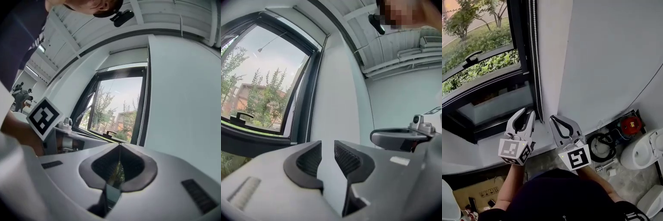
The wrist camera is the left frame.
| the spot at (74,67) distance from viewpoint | 56.1 inches |
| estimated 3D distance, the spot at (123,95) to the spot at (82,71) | 23.8 inches |
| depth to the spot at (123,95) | 28.0 inches |
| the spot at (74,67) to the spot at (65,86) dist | 48.2 inches |
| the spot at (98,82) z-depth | 37.5 inches |
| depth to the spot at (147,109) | 13.7 inches |
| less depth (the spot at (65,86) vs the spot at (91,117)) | the spot at (65,86) |
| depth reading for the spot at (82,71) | 29.5 inches |
